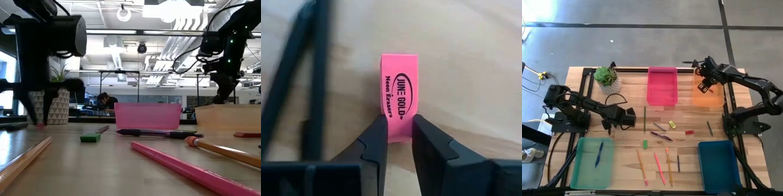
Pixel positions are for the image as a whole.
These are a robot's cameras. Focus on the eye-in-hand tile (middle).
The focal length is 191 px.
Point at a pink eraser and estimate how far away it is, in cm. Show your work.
Pixel: (398, 96)
Edge pixels: (399, 54), (399, 142)
Size in the image = 142 - 54 = 88 px
Physical size ≈ 4.6 cm
Distance from the camera = focal length * physical size / size in the image = 191 * 4.6 / 88 = 10.0 cm
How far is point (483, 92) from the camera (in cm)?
12.6
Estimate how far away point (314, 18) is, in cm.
10.7
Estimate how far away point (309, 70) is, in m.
0.11
